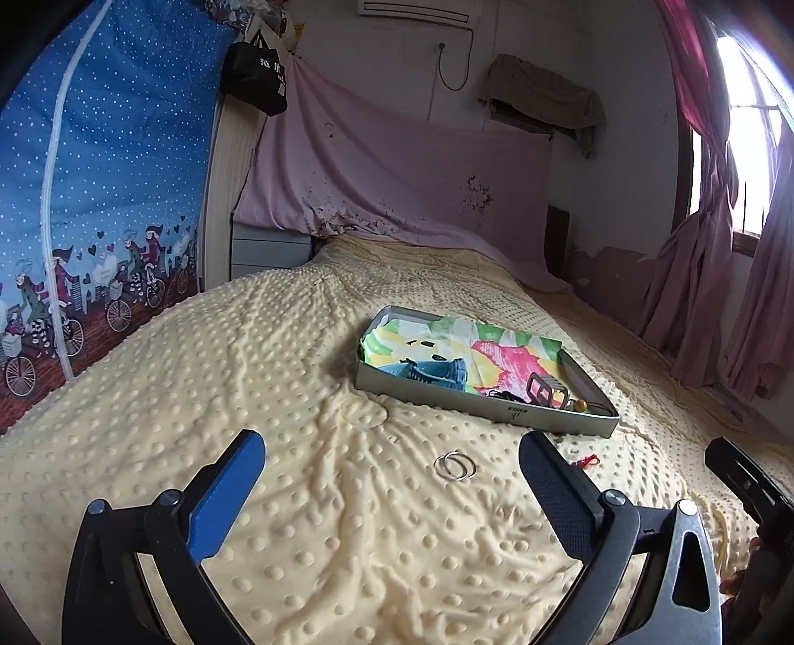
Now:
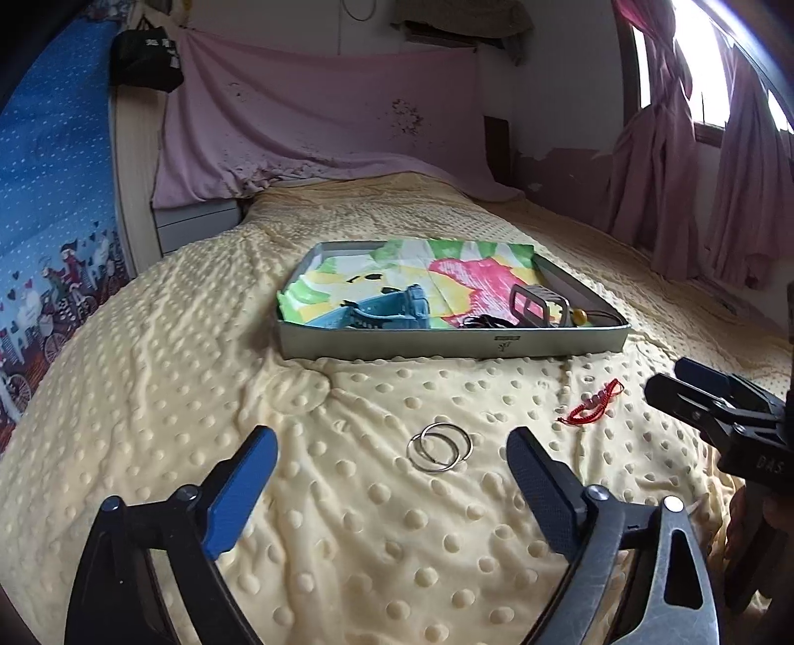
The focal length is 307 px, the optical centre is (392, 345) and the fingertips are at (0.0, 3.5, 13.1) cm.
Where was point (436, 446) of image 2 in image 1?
[453, 466]
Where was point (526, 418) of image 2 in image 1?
[517, 465]
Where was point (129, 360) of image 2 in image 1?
[226, 354]
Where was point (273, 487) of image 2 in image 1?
[341, 465]
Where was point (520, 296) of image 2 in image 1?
[536, 382]
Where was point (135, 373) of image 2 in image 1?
[232, 365]
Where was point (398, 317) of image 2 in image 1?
[443, 379]
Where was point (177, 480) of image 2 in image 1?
[267, 448]
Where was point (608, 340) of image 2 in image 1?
[597, 426]
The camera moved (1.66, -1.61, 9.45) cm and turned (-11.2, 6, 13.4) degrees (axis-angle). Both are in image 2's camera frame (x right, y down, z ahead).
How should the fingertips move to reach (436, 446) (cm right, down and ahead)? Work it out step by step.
In image 1: (453, 466)
Lens distortion: too large to triangulate
Depth by eye ≈ 16.6 cm
Right of the camera ≈ 2.5 cm
Down from the camera ≈ 5.7 cm
Offset = (right, down, depth) - fingertips = (2.5, 5.7, 16.6) - (0.0, 3.5, 13.1) = (2.5, 2.2, 3.5) cm
Between the fingers? no
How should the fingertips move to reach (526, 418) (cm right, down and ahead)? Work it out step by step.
In image 1: (517, 465)
Lens distortion: too large to triangulate
Depth by eye ≈ 19.3 cm
Right of the camera ≈ 9.3 cm
Down from the camera ≈ 5.0 cm
Offset = (right, down, depth) - fingertips = (9.3, 5.0, 19.3) - (0.0, 3.5, 13.1) = (9.3, 1.5, 6.2) cm
Between the fingers? no
